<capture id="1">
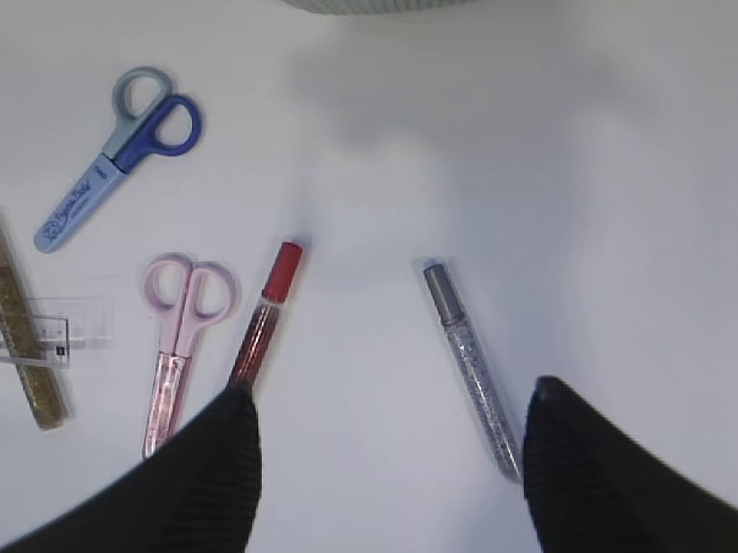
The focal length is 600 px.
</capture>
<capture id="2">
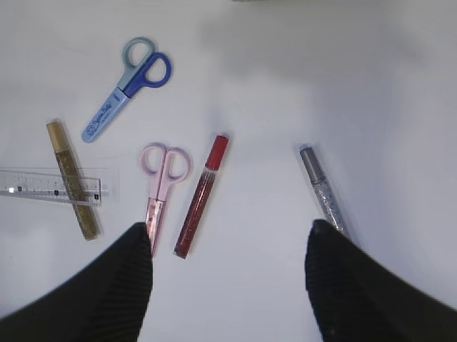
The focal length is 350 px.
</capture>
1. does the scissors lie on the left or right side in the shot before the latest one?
left
